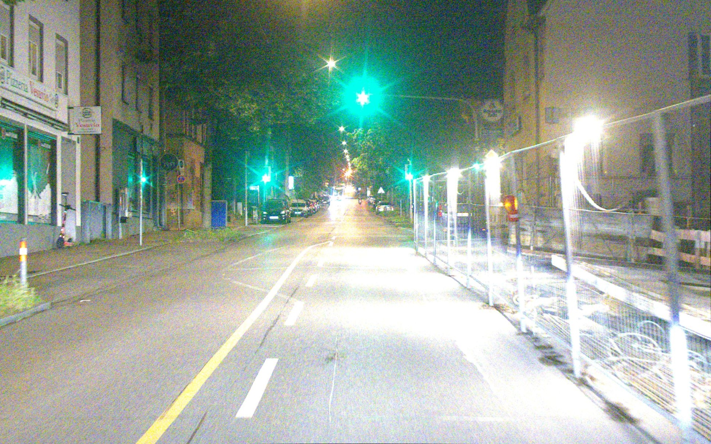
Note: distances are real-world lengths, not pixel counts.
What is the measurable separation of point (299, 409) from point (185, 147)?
2284 inches

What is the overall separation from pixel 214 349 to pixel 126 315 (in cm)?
440

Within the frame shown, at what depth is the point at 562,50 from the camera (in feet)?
140

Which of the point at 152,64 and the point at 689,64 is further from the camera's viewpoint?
the point at 152,64

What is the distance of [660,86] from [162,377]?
34396 millimetres

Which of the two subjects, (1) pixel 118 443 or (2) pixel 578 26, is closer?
(1) pixel 118 443

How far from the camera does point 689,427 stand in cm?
717

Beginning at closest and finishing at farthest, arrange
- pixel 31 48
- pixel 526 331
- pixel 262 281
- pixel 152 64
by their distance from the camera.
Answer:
1. pixel 526 331
2. pixel 262 281
3. pixel 31 48
4. pixel 152 64

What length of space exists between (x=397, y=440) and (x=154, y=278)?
1733cm

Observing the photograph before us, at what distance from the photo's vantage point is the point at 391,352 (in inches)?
493

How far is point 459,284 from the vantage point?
22.4 m

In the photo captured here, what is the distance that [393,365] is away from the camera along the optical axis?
454 inches

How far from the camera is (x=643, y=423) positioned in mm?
8614

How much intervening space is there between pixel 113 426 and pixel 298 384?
6.92ft

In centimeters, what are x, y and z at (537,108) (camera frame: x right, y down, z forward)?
(691, -405, 4764)

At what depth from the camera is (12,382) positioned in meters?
10.8

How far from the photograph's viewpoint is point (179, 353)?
1271 cm

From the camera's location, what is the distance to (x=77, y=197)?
38503 millimetres

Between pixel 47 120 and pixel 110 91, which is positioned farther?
pixel 110 91

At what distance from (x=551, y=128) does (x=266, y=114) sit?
11.8m

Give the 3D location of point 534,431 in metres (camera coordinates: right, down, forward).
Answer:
(1.21, 1.42, 8.49)

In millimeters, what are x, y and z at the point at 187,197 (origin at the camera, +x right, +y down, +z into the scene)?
(-8786, -1081, 67151)

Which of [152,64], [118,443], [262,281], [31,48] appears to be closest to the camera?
[118,443]
